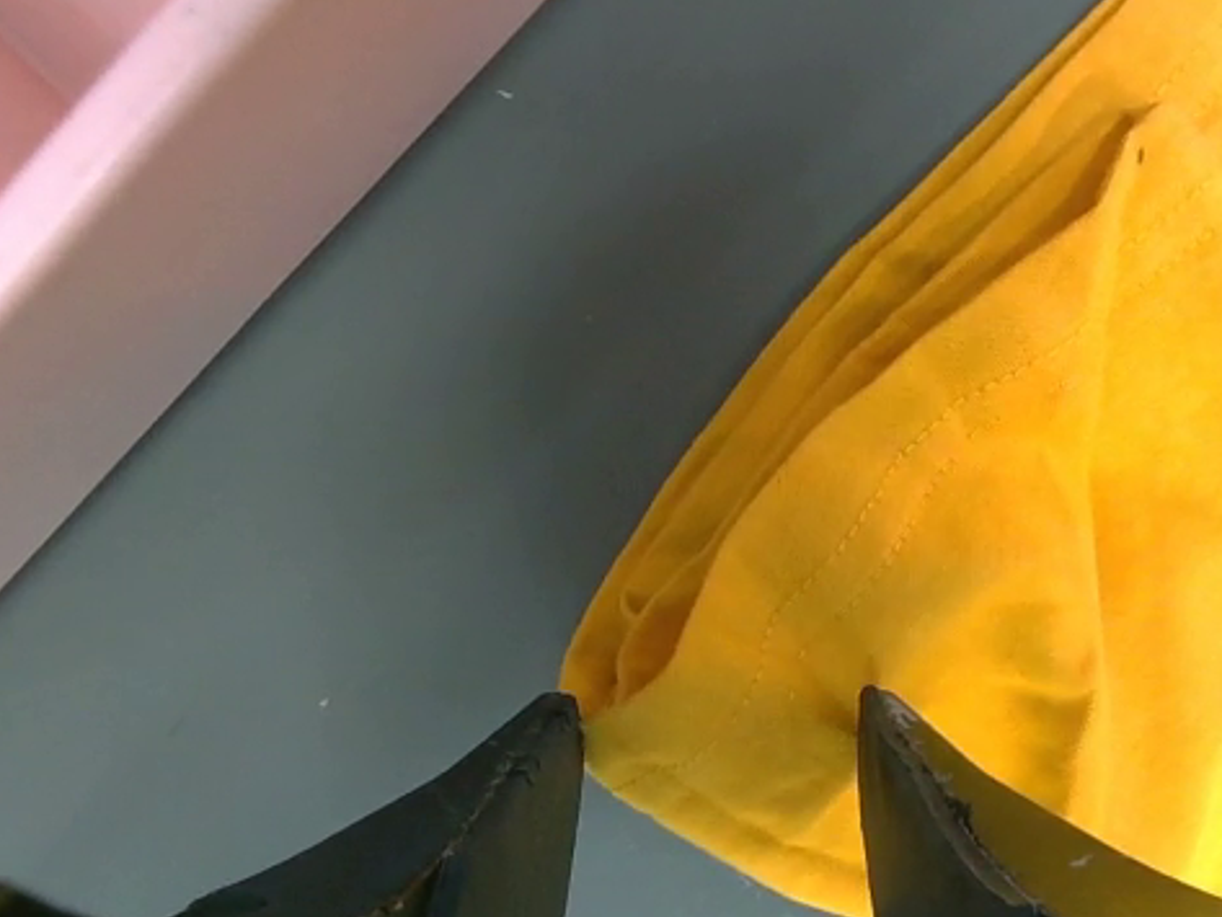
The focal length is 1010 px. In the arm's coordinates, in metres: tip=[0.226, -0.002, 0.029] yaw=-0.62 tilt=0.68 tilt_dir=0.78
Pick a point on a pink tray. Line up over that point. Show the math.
Pink tray: pixel (83, 127)
Where the gripper would land: (714, 717)
Offset right in the image: about -0.048 m
Offset up in the image: about 0.065 m
Image right, in the arm's axes = (cos(yaw), sin(yaw)) = (cos(-0.62), sin(-0.62)) = (0.814, -0.581)
Image up, in the arm's axes = (-sin(yaw), cos(yaw)) = (0.581, 0.814)
Move = offset right * image right + offset up * image up = -0.048 * (0.814, -0.581) + 0.065 * (0.581, 0.814) = (-0.001, 0.081) m
New position = tip + move = (0.226, -0.002) + (-0.001, 0.081) = (0.225, 0.079) m
Length of the move = sqrt((-0.001)^2 + 0.081^2) = 0.081 m
Already lined up (within 0.02 m)? 0.081 >= 0.02, so no
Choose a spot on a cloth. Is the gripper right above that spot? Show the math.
Cloth: pixel (1122, 463)
Where the gripper would land: (714, 717)
Offset right in the image: about 0.063 m
Offset up in the image: about 0.036 m
Image right, in the arm's axes = (cos(yaw), sin(yaw)) = (cos(-0.62), sin(-0.62)) = (0.814, -0.581)
Image up, in the arm's axes = (-sin(yaw), cos(yaw)) = (0.581, 0.814)
Move = offset right * image right + offset up * image up = 0.063 * (0.814, -0.581) + 0.036 * (0.581, 0.814) = (0.072, -0.007) m
New position = tip + move = (0.226, -0.002) + (0.072, -0.007) = (0.298, -0.009) m
Length of the move = sqrt(0.072^2 + (-0.007)^2) = 0.072 m
Lined up (within 0.02 m)? 0.072 >= 0.02, so no
